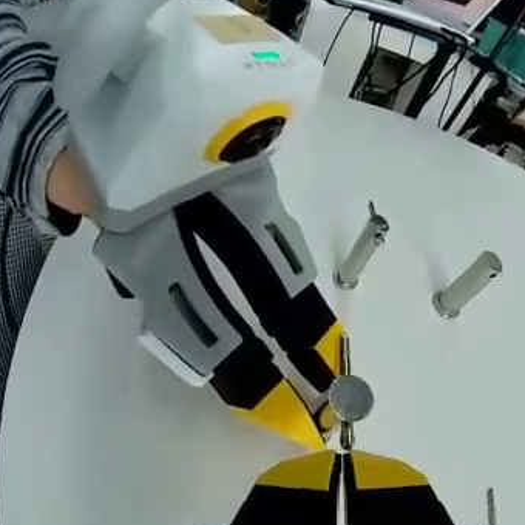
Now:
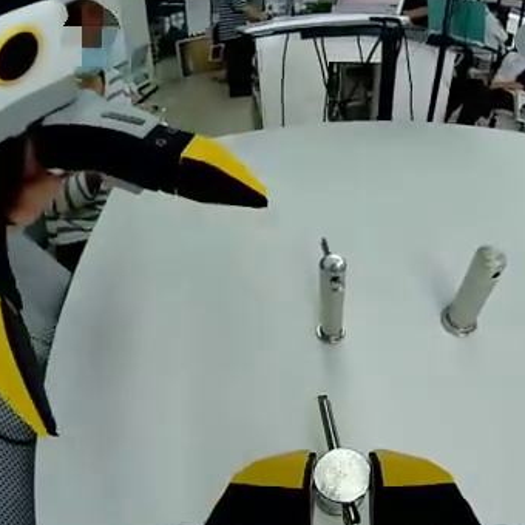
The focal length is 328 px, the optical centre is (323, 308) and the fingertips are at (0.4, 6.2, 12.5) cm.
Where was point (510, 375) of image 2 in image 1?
[476, 362]
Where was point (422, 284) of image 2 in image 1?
[423, 265]
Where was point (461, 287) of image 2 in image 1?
[459, 278]
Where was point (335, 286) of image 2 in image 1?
[377, 241]
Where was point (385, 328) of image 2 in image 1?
[388, 290]
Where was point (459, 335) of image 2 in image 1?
[444, 316]
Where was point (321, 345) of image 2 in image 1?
[335, 287]
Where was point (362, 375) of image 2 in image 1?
[365, 322]
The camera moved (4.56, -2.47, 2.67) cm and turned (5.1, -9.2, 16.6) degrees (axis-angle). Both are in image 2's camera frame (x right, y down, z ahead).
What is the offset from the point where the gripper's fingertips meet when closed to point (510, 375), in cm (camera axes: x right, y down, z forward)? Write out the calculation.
Same point in image 1: (476, 362)
Lens distortion: too large to triangulate
Depth ≈ 19.0 cm
Right of the camera ≈ 12.5 cm
Down from the camera ≈ 4.5 cm
From the fingertips = (right, down, depth) - fingertips = (12.5, 4.5, 19.0) - (0.4, 6.2, 12.5) = (12.1, -1.7, 6.5) cm
Between the fingers? no
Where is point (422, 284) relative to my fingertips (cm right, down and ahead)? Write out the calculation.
Same point in image 1: (423, 265)
Lens distortion: small
Corrected for the turn = (423, 265) rotated by (-5.1, 9.2, -16.6) degrees = (468, 257)
Parallax in x = 468 - 422 = 46 px
Pixels from centre = 468 - 323 = 145 px
Depth = (focal length * move right - pixels from centre * move ahead) / parallax = (328 * 4.56 - 145 * 2.67) / 46 = (1495.68 - 387.15) / 46 = 1108.53 / 46 = 24.1 cm
Right of the camera ≈ 7.5 cm
Down from the camera ≈ -1.8 cm
From the fingertips = (right, down, depth) - fingertips = (7.5, -1.8, 24.1) - (0.4, 6.2, 12.5) = (7.1, -8.0, 11.6) cm
Between the fingers? no
